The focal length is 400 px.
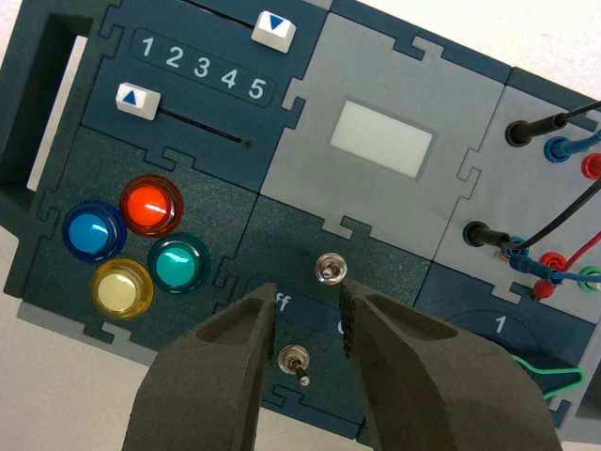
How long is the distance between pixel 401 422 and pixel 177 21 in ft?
0.666

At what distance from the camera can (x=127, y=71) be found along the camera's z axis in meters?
0.201

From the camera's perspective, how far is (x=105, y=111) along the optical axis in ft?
0.662

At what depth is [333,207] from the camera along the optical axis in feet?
0.699

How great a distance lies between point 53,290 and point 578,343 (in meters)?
0.289

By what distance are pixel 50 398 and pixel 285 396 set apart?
18.6 centimetres

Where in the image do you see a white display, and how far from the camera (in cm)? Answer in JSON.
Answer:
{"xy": [382, 138], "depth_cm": 21.2}

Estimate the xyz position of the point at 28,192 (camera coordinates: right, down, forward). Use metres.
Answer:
(-0.155, -0.019, 0.220)

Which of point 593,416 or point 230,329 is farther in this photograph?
point 593,416

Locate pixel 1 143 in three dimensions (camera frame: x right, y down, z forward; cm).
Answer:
(-15.7, -4.3, 20.1)

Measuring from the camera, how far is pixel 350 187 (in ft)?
0.698

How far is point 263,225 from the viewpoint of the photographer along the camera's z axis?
0.694 feet

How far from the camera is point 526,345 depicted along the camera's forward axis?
22.5 cm

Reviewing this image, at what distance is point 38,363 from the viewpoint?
279 mm

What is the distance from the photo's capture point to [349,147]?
0.211m

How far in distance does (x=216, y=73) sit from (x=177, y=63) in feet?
0.067

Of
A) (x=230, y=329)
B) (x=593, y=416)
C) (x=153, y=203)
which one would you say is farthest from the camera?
(x=593, y=416)

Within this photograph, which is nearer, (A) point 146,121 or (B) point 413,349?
(B) point 413,349
